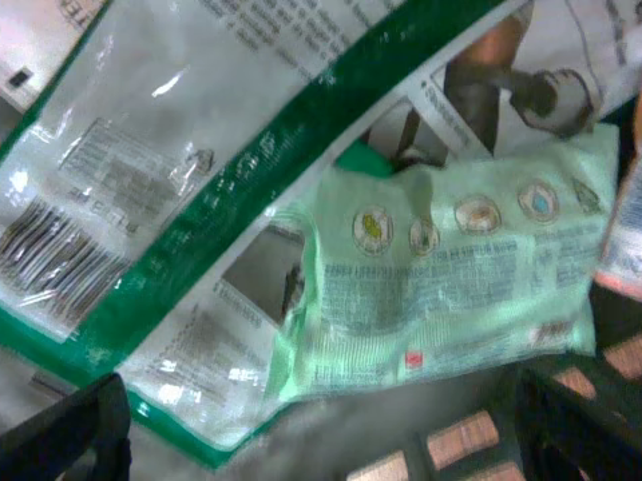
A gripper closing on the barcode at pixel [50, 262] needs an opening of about 3 cm.
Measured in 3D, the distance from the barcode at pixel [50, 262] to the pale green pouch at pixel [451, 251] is 13 cm.
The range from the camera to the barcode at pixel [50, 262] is 14 cm.
